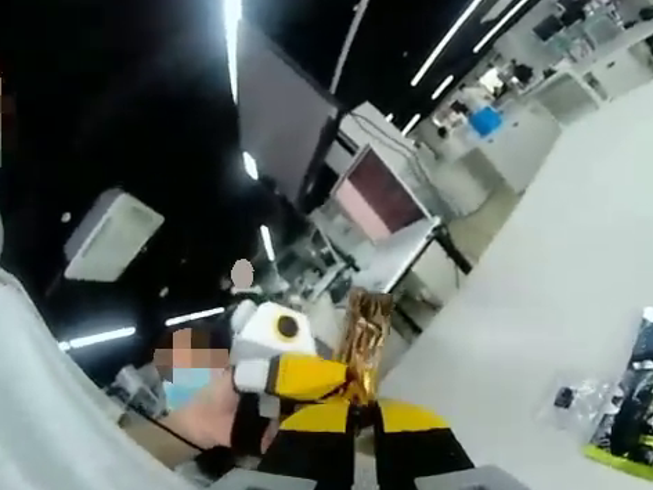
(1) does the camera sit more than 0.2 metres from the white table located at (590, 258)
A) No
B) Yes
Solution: B)
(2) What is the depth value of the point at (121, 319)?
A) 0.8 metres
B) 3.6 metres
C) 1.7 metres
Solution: B)
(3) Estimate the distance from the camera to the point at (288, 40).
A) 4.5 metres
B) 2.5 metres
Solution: B)
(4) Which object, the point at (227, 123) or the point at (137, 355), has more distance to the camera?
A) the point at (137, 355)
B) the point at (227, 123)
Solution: A)
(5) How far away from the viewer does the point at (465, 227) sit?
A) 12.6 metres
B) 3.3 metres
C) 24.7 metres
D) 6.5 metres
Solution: B)
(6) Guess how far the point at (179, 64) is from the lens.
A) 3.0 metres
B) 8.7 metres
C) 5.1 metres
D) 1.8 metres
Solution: D)
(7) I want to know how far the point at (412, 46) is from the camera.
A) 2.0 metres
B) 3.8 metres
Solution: B)
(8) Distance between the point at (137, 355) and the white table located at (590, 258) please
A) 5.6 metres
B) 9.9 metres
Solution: A)
